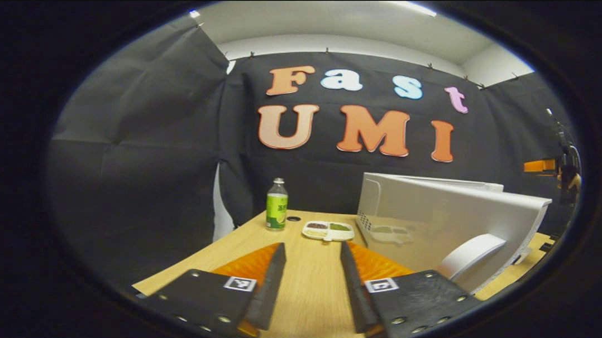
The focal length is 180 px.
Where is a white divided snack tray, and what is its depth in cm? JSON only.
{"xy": [328, 230], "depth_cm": 57.3}
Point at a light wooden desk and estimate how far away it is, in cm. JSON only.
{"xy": [307, 283], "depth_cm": 27.5}
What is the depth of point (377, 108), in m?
0.837
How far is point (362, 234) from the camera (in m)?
0.562
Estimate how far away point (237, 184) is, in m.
1.032
